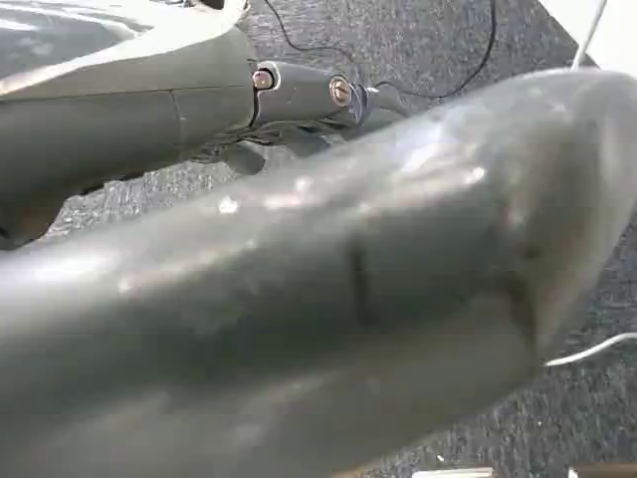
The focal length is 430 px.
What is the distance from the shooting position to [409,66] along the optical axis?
88.4 cm

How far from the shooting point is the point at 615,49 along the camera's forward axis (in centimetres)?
82.7

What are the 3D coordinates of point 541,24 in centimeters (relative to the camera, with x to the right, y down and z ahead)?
(47.7, -45.8, 90.5)

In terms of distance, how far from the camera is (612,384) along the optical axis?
0.58 metres

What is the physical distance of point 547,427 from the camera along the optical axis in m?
0.56

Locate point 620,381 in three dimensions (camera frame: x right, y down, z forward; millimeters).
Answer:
(412, 195, 576)

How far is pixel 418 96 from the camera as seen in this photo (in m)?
0.85

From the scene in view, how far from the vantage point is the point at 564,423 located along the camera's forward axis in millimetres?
561

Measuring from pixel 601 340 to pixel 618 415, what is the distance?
9.9cm

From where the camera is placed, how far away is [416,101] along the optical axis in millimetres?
844

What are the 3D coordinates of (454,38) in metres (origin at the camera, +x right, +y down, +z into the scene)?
(0.290, -0.429, 0.909)

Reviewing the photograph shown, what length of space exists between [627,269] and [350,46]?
2.193 feet

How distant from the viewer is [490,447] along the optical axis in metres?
0.56

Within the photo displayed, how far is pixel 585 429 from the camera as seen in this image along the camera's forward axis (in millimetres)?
556
